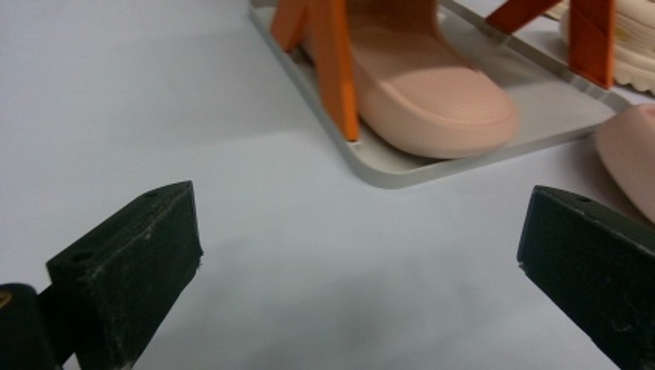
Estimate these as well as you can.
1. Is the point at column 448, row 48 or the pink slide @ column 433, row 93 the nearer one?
The pink slide @ column 433, row 93.
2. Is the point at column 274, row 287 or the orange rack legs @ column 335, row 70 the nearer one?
The point at column 274, row 287.
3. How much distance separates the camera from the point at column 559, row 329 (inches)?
5in.
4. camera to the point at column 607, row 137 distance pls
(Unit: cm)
19cm.
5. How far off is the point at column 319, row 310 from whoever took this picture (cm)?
13cm.
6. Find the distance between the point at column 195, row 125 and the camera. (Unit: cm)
20cm.
